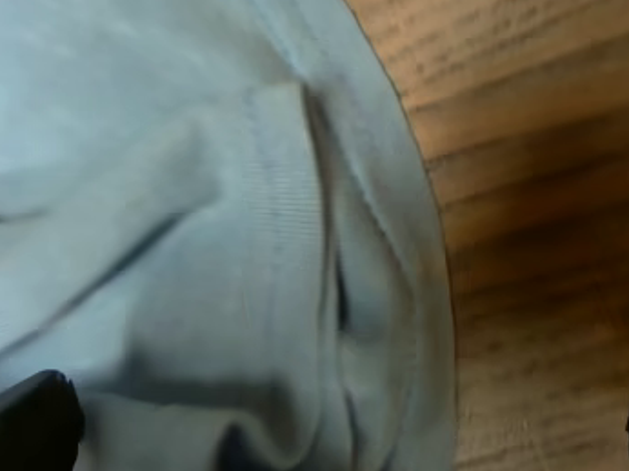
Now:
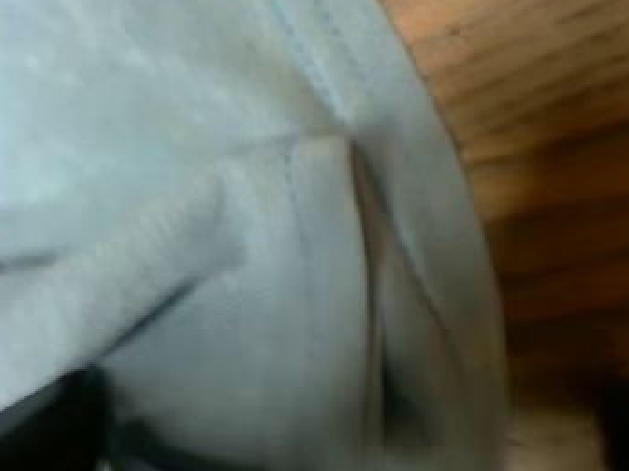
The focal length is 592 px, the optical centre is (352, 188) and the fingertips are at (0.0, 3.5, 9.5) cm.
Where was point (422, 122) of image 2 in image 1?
[368, 75]
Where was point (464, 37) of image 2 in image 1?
[400, 2]
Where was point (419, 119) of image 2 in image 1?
[365, 72]
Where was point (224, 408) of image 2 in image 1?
[206, 321]
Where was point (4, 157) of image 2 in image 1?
[7, 125]
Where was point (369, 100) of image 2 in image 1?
[322, 58]
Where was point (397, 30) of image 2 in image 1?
out of view
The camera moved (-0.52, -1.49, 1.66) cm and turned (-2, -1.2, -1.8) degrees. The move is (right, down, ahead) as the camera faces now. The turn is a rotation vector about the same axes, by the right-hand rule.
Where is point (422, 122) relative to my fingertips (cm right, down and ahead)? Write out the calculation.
In image 1: (368, 75)
Lens distortion: small
Without the rotation = (368, 75) rotated by (2, 1.2, 1.8) degrees = (384, 54)
Disparity in y = 54 − 122 = -68 px
Pixels from centre = 54 − 188 = -134 px
Depth = (focal length × move down − pixels from centre × move ahead) ÷ disparity = (592 × (-1.49) − (-134) × 1.66) ÷ (-68) = (-882.08 − (-222.44)) ÷ (-68) = -659.64 ÷ (-68) = 9.7 cm
Right of the camera = (x − centre x) × depth ÷ focal length = (422 − 352) × 9.7 ÷ 592 = 1.1 cm
Down from the camera = (y − centre y) × depth ÷ focal length = (122 − 188) × 9.7 ÷ 592 = -1.1 cm
From the fingertips = (right, down, depth) − fingertips = (1.1, -1.1, 9.7) − (0.0, 3.5, 9.5) = (1.1, -4.6, 0.2) cm
Between the fingers? no
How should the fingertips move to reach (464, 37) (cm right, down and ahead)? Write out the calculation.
In image 1: (400, 2)
Lens distortion: small
Without the rotation = (400, 2) rotated by (2, 1.2, 1.8) degrees = (419, -20)
Disparity in y = -20 − 37 = -57 px
Pixels from centre = -20 − 188 = -208 px
Depth = (focal length × move down − pixels from centre × move ahead) ÷ disparity = (592 × (-1.49) − (-208) × 1.66) ÷ (-57) = (-882.08 − (-345.28)) ÷ (-57) = -536.8 ÷ (-57) = 9.4 cm
Right of the camera = (x − centre x) × depth ÷ focal length = (464 − 352) × 9.4 ÷ 592 = 1.8 cm
Down from the camera = (y − centre y) × depth ÷ focal length = (37 − 188) × 9.4 ÷ 592 = -2.4 cm
From the fingertips = (right, down, depth) − fingertips = (1.8, -2.4, 9.4) − (0.0, 3.5, 9.5) = (1.8, -5.9, -0.1) cm
Between the fingers? no
